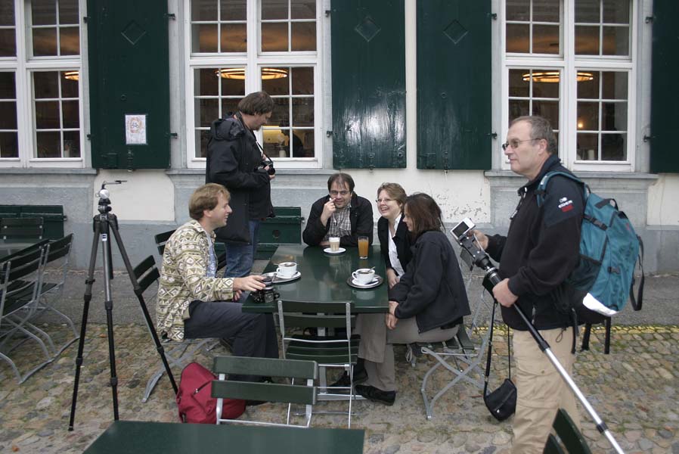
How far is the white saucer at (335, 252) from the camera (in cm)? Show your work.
Edge pixels: (323, 251), (346, 250)
Physical size ≈ 17.4 cm
Size in pixels = √((346 - 323)² + (251 - 250)²) = 23 px
Focal length ≈ 600 px
Depth = focal length · physical size / size in pixels = 600 · 17.4 / 23 = 453.9 cm
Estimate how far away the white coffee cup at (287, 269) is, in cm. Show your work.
Edge pixels: (276, 271), (297, 271)
Physical size ≈ 13.3 cm
Size in pixels = 297 - 276 = 21 px
Depth = focal length · physical size / size in pixels = 600 · 13.3 / 21 = 380.0 cm
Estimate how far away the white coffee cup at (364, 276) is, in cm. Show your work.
Edge pixels: (351, 275), (374, 275)
Physical size ≈ 13.8 cm
Size in pixels = 374 - 351 = 23 px
Depth = focal length · physical size / size in pixels = 600 · 13.8 / 23 = 360.0 cm
